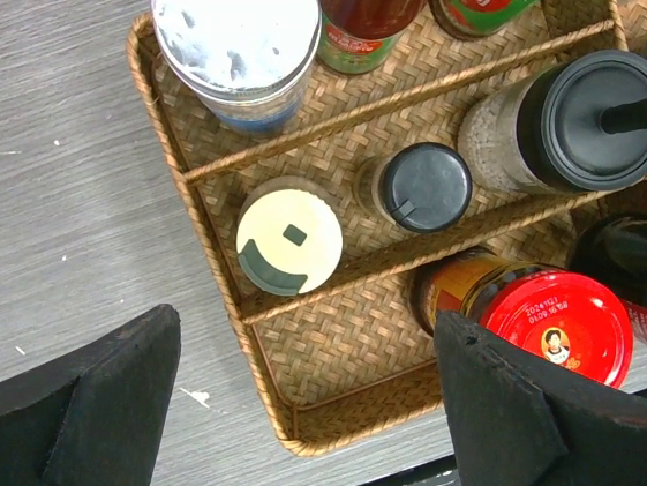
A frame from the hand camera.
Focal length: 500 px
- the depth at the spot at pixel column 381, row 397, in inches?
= 12.5
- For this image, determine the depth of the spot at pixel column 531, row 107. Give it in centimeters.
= 22.9
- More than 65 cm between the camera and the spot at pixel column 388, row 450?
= No.
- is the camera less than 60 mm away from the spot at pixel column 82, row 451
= No.
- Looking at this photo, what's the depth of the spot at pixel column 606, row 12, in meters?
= 0.272
